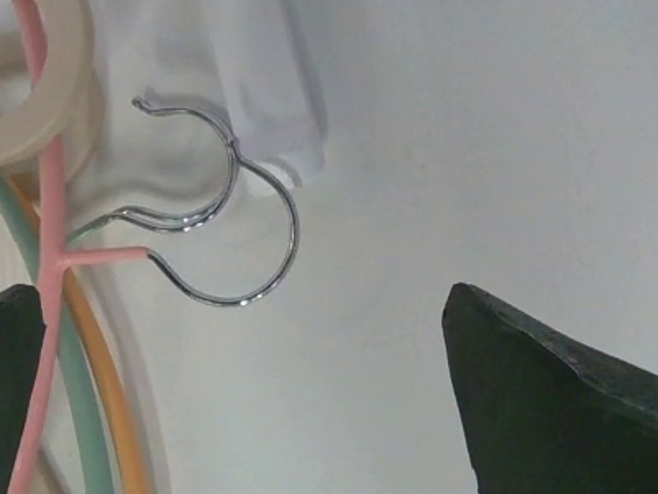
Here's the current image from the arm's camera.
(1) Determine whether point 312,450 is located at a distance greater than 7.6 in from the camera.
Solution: Yes
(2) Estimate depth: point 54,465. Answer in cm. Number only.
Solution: 26.4
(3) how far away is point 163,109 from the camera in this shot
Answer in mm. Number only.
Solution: 277
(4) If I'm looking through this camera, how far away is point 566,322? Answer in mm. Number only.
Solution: 253
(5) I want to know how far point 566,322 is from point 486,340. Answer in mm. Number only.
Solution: 136
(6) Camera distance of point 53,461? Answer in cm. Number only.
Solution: 26.5
